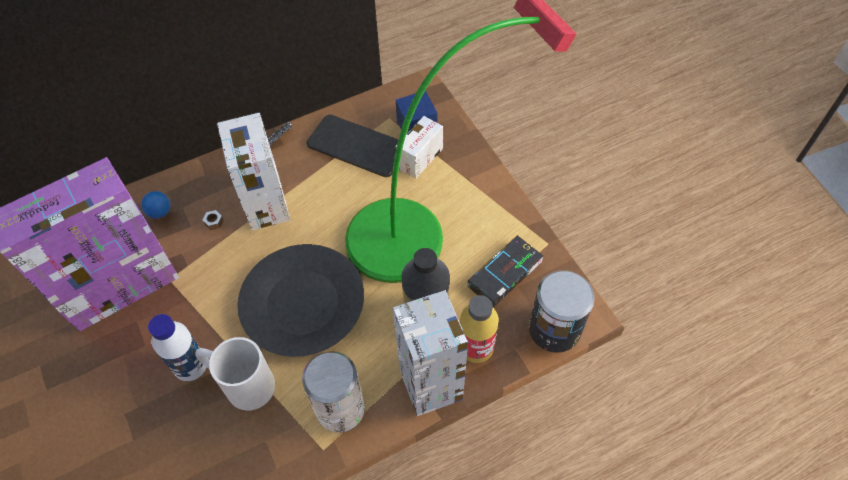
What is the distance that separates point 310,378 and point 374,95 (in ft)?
1.923

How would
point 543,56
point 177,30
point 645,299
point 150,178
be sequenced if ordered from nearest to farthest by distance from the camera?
point 150,178
point 177,30
point 645,299
point 543,56

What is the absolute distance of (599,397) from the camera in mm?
1896

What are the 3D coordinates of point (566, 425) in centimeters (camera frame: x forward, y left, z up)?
(185.8, -36.3, -47.2)

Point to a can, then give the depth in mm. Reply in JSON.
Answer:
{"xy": [334, 391], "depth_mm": 864}

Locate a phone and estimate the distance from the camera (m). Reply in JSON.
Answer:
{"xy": [354, 145], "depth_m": 1.208}

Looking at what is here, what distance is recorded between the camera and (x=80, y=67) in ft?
4.228

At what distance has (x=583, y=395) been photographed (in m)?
1.900

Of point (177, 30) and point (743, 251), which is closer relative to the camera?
point (177, 30)

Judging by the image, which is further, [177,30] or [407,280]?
[177,30]

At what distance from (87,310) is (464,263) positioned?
0.540 meters

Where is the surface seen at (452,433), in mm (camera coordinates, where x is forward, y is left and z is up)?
(1852, -72, -491)

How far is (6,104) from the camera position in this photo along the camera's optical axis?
127.5cm

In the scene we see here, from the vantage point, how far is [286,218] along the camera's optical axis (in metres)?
1.133

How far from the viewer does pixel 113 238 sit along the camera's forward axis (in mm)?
948

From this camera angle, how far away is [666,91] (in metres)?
2.457

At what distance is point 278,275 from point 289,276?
16 millimetres

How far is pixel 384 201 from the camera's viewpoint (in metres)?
1.135

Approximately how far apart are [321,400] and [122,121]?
84.2cm
